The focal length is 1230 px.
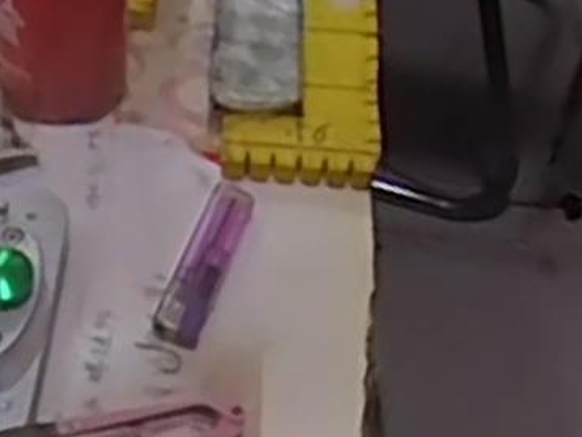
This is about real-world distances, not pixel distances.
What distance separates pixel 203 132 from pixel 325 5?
9.8cm

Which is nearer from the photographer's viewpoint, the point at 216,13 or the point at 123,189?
the point at 123,189

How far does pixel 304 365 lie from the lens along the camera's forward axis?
0.484 meters

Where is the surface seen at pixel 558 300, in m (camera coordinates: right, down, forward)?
(0.313, 0.094, 1.473)

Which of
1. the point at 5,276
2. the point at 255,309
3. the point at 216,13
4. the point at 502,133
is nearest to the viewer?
the point at 5,276

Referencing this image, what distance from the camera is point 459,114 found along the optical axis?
1.373 metres

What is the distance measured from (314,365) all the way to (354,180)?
97 mm

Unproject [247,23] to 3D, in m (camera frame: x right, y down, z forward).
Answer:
(-0.021, -0.093, 0.582)

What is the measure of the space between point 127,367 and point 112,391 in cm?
1.3

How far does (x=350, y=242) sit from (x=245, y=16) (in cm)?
12.8

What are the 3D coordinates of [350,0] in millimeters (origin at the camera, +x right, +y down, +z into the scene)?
(30, -108, 609)

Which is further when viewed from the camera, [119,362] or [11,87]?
[11,87]

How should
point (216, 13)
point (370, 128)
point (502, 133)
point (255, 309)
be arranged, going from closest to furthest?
point (255, 309) → point (370, 128) → point (216, 13) → point (502, 133)

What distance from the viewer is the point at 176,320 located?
0.481 metres

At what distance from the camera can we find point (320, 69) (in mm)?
577

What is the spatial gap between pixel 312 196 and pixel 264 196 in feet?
0.072

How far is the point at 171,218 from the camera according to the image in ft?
1.716

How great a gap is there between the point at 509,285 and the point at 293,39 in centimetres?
92.0

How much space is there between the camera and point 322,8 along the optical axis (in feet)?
1.973

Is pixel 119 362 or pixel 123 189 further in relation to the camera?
pixel 123 189

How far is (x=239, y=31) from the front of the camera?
22.80 inches

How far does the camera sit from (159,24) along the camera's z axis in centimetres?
60.5

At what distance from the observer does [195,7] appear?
2.026 ft
